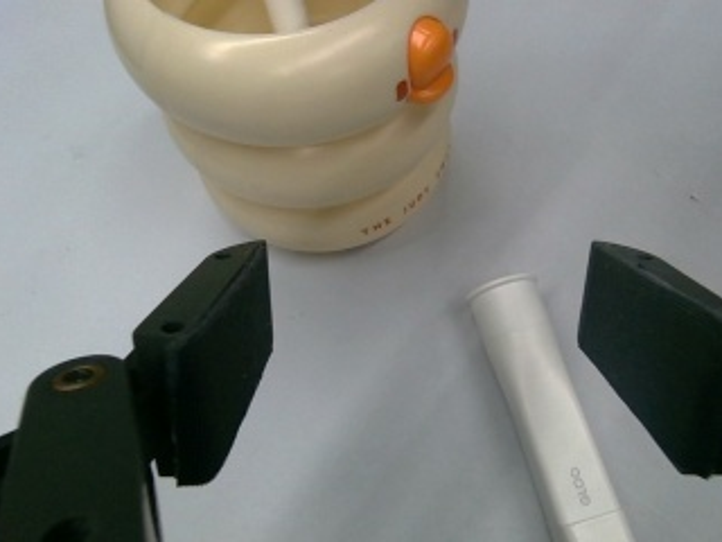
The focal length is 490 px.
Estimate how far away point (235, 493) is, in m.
0.17
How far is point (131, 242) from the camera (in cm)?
20.4
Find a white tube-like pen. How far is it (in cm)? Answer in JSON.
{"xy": [542, 396], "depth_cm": 15.5}
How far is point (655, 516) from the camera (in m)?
0.16
